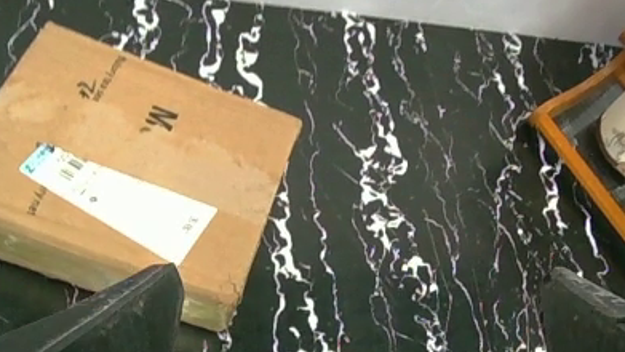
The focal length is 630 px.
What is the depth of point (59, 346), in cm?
9.4
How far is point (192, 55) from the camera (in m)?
0.644
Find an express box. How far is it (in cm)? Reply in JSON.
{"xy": [115, 172], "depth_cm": 45.4}
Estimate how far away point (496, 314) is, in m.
0.624
